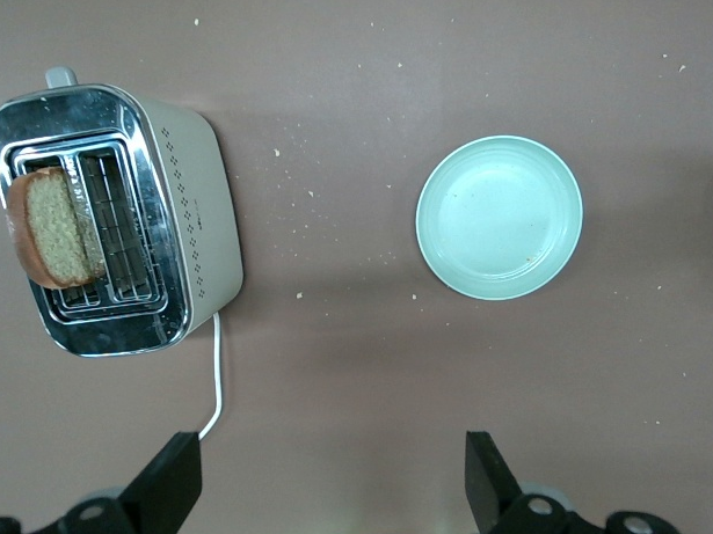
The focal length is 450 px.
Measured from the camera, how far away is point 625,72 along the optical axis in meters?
0.51

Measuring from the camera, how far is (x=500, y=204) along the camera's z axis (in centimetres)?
54.9

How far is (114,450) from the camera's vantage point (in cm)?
66.8

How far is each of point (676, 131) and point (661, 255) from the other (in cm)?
14.9

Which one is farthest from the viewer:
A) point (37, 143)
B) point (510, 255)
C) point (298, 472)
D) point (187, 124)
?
point (298, 472)

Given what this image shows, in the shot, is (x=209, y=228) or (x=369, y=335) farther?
(x=369, y=335)

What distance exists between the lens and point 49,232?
38.3cm

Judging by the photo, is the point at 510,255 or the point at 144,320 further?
the point at 510,255

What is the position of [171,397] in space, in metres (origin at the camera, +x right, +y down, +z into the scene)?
(-0.265, 0.188, 0.643)

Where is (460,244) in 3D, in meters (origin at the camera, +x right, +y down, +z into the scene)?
(0.131, -0.028, 0.561)

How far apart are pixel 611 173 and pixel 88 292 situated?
1.936ft

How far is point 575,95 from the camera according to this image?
0.52m

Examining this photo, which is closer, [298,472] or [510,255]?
[510,255]

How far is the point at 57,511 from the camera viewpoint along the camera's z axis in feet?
2.29

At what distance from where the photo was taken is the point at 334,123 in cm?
54.8

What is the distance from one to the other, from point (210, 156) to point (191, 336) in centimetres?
25.2

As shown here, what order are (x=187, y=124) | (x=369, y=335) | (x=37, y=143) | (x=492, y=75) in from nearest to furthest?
(x=37, y=143)
(x=187, y=124)
(x=492, y=75)
(x=369, y=335)

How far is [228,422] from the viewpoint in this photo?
644 mm

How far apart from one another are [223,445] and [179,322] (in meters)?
0.31

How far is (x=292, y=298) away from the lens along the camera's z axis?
0.60 m

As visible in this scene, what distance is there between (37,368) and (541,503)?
74.8 cm

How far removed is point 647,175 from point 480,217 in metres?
0.20

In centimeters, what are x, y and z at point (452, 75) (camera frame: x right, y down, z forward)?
(11.4, -22.5, 52.8)
